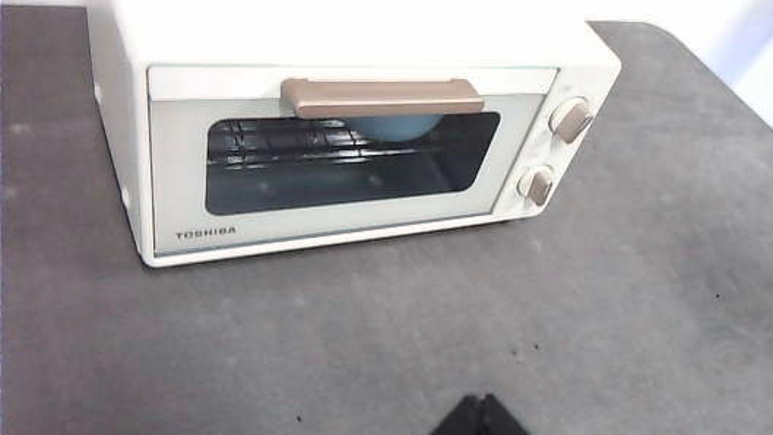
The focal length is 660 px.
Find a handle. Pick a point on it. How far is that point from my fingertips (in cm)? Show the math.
Where the fingertips would meet: pixel (478, 416), depth ~ 13.3 cm
Handle: pixel (316, 99), depth ~ 39.2 cm
Ahead = object depth - fingertip depth = 39.2 - 13.3 = 25.9 cm
Right of the fingertips ~ -9.6 cm
Down from the fingertips ~ -13.5 cm
Total distance = sqrt(ahead**2 + right**2 + down**2) = sqrt(25.9**2 + (-9.6)**2 + (-13.5)**2) = 30.7 cm
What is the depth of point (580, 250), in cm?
68.0
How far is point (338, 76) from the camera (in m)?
0.407
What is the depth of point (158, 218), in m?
0.444
